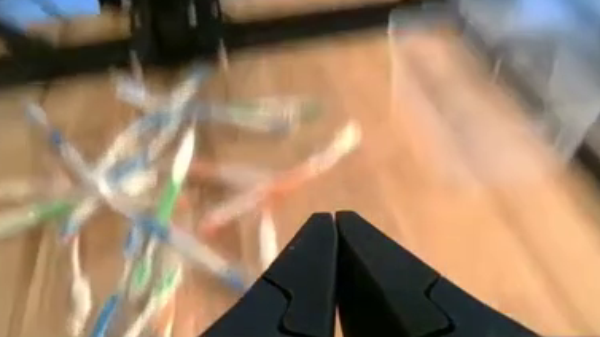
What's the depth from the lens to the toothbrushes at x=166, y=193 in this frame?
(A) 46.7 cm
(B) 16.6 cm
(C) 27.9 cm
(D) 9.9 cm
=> A
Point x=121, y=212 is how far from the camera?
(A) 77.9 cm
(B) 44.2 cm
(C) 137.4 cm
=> B
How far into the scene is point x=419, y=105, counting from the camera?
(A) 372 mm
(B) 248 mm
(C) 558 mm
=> C
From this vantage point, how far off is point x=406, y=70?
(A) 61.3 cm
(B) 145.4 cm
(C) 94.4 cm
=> A
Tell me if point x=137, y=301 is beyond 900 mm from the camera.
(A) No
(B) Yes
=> A
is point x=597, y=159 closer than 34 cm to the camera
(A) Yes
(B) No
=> B
